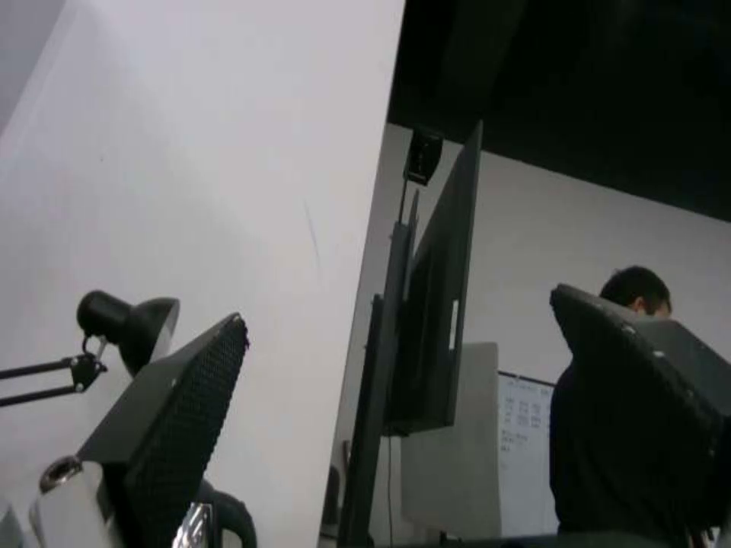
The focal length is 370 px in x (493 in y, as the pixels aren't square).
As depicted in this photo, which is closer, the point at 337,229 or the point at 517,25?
the point at 337,229

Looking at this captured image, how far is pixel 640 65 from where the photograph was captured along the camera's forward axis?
252.0cm

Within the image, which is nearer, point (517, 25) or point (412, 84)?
point (517, 25)

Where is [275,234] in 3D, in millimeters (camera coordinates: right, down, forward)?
(-203, -72, 837)

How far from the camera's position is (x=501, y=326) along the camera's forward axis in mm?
2771

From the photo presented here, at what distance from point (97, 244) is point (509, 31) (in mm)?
2326

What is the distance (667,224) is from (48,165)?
4025mm

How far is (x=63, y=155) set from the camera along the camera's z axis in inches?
33.12

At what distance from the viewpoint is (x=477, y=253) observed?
2.89 m

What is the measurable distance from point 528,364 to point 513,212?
0.92m

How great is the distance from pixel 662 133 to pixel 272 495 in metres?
3.48

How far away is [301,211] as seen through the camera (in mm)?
854

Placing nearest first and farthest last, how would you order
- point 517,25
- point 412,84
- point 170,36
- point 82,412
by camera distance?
point 82,412 < point 170,36 < point 517,25 < point 412,84

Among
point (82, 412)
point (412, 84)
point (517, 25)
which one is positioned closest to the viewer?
point (82, 412)

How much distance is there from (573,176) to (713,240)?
1.24 metres

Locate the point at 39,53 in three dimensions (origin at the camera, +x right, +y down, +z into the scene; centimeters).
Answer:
(-78.1, -40.1, 87.9)

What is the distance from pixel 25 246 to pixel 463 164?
98.0 cm

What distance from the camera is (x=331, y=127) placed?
0.91 metres

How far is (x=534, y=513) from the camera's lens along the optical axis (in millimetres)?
2470

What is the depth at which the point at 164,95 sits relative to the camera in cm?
89.5

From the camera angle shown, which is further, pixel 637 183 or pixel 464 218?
pixel 637 183

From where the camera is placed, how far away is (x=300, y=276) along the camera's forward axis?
0.82m

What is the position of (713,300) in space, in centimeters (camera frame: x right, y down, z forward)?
(284.8, 14.8, 299.9)
